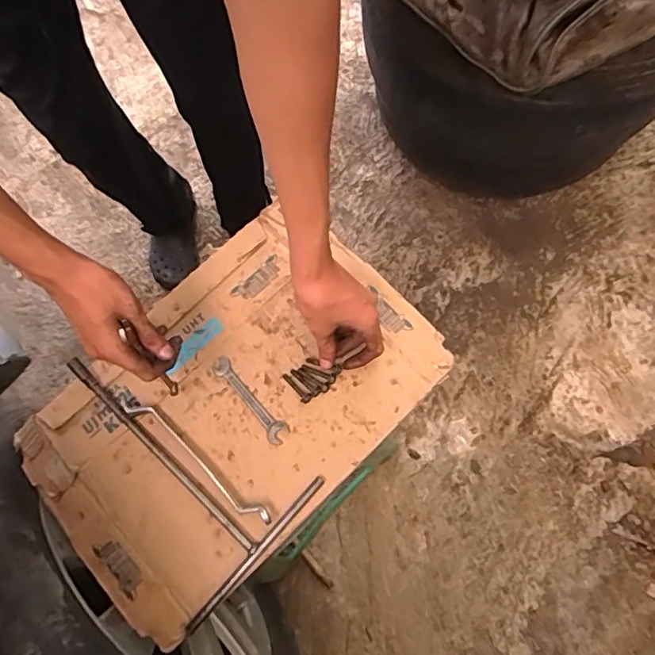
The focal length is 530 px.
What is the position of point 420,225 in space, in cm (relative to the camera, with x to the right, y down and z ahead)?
(19.6, -21.5, 112.4)

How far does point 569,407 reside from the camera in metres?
1.008

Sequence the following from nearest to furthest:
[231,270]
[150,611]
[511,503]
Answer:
[150,611], [231,270], [511,503]

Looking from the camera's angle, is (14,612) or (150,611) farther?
(150,611)

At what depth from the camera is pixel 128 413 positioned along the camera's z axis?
0.582 m

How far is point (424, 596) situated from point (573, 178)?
32.97 inches

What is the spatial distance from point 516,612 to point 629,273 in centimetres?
67.3

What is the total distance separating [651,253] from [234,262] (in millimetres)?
880

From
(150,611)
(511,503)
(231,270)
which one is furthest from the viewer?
(511,503)

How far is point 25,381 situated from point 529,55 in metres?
1.063

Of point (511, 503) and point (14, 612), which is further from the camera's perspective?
point (511, 503)

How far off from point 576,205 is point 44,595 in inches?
43.43

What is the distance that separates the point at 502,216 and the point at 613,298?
272 mm

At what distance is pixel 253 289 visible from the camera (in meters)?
0.619

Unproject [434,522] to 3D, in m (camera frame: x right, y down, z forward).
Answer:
(0.196, 0.355, 0.973)

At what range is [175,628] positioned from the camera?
20.82 inches

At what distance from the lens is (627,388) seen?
100.2cm

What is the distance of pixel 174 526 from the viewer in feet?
1.835

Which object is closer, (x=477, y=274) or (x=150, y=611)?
(x=150, y=611)

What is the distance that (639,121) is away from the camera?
2.764ft

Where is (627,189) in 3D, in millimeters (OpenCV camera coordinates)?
(615, -282, 1093)

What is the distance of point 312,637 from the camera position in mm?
936

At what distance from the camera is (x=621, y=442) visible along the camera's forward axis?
38.45 inches
